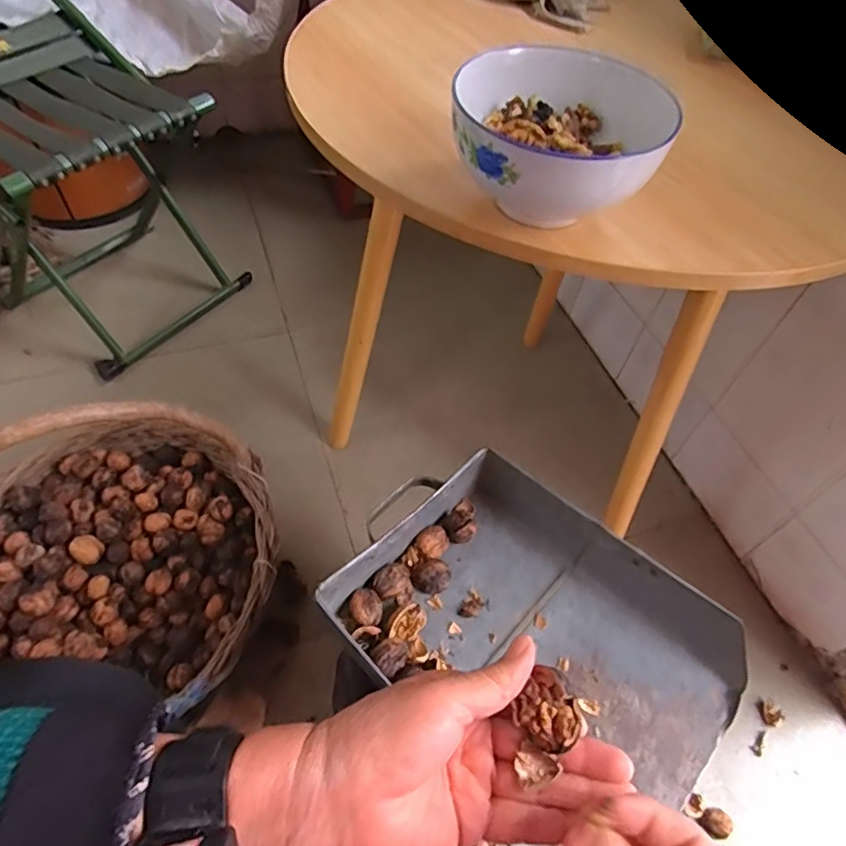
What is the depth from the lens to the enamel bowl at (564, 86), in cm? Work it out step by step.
Opposite edges: (451, 121), (683, 121)
True size parallel to the image plane ≈ 14.9 cm
Size in the image = 683 - 451 = 232 px
Focal length ≈ 580 px
Distance = focal length × true size / size in the image = 580 × 14.9 / 232 = 37.2 cm
